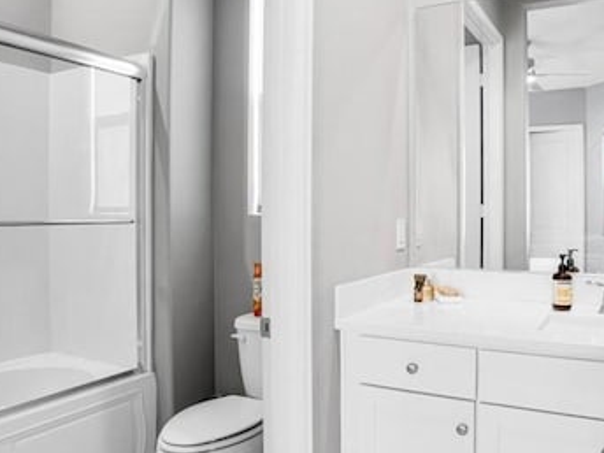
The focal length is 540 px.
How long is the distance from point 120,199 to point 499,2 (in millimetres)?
1875

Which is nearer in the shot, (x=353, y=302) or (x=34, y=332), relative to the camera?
(x=353, y=302)

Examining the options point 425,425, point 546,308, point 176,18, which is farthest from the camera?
point 176,18

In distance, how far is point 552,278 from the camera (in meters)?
1.80

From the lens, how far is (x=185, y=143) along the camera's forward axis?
275cm

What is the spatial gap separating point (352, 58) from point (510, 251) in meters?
0.90

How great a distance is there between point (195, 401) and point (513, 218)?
179 centimetres

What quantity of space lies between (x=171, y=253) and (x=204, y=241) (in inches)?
8.4

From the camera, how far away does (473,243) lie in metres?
2.01

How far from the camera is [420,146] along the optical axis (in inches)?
81.4

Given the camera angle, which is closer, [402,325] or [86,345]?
[402,325]

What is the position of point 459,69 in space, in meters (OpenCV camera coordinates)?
(0.62, -0.62, 2.04)

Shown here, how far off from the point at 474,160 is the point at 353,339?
0.88 metres

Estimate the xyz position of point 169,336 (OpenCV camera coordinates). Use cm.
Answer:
(-59, 51, 269)

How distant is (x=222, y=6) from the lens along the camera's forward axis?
286cm

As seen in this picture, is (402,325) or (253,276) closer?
(402,325)

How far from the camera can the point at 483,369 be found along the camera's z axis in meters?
1.40

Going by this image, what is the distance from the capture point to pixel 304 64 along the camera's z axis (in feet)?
5.00

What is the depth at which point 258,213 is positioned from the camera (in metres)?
2.72

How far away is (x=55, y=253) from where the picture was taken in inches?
110

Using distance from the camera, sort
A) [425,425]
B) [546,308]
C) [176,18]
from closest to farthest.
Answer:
[425,425] → [546,308] → [176,18]

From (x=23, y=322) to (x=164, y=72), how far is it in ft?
4.42

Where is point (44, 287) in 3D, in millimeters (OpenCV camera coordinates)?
(-1187, 282, 2841)
